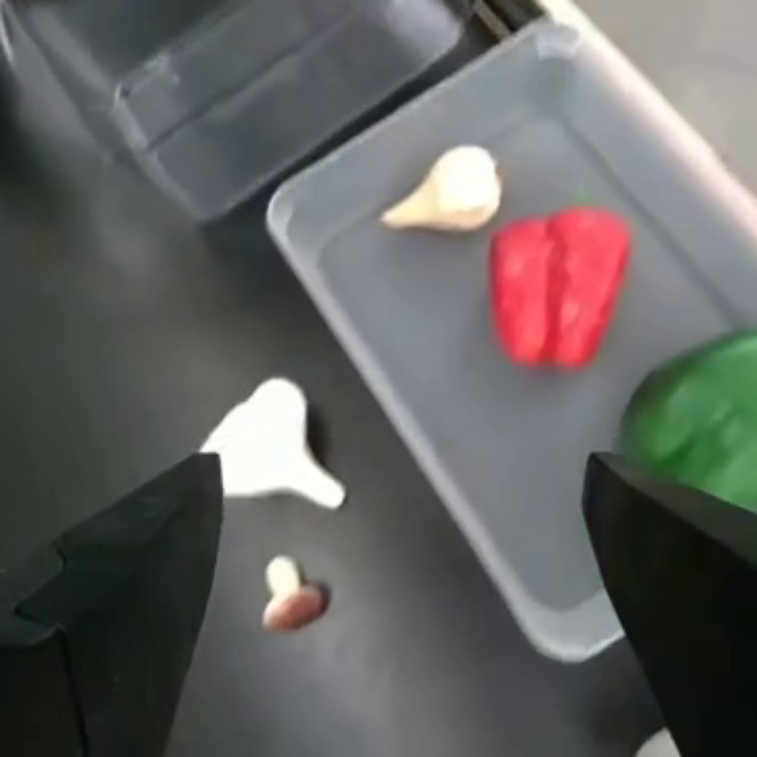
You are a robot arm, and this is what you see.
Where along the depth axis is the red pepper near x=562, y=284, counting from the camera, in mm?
315
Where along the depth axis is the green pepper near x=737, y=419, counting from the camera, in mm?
278
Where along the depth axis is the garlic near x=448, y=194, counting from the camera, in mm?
363
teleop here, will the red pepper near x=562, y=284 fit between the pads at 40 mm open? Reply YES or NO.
NO
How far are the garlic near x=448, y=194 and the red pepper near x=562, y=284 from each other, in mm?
85
